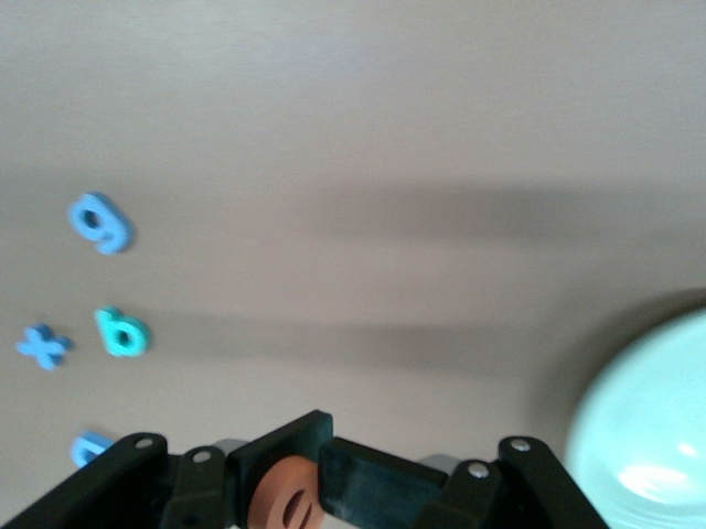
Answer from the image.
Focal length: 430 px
### How far off is the green plate located at (650, 431) from whoever took this picture? Answer in cm.
27 cm

### distance camera pixel (607, 293)
Answer in cm.
25 cm

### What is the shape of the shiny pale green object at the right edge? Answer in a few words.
Round, partly cut off

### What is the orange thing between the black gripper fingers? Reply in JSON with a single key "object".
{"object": "orange toy letter or number"}

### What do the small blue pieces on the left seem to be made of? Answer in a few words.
Plastic or foam

